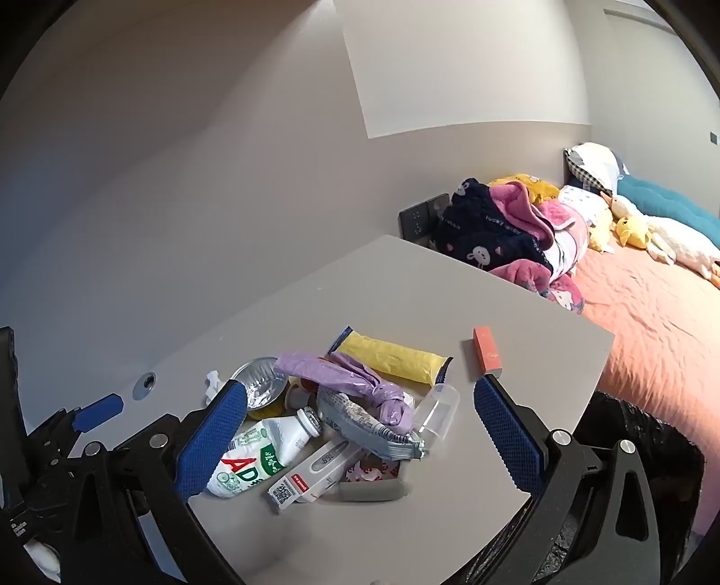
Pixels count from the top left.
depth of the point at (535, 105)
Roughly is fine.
Maybe 30 in.

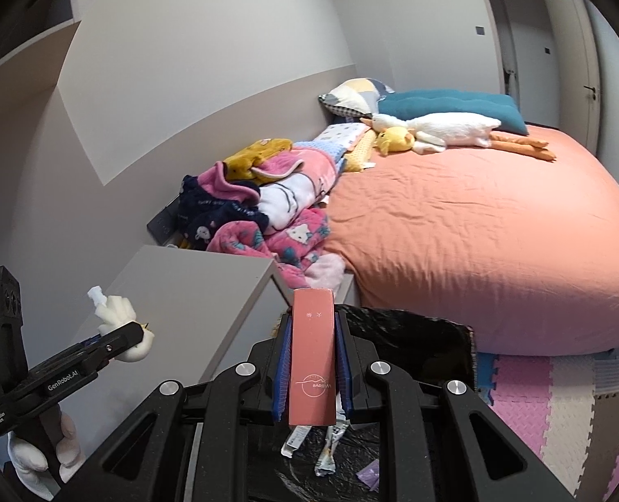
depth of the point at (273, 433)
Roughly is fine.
Maybe 15 in.

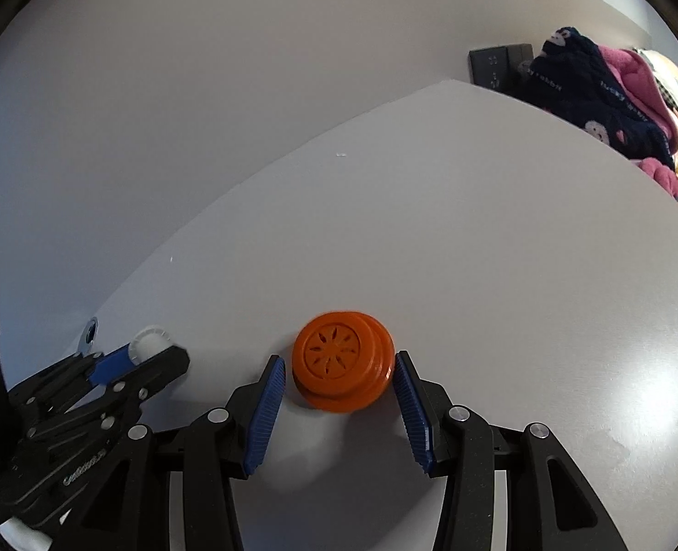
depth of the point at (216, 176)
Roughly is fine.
Maybe 10 in.

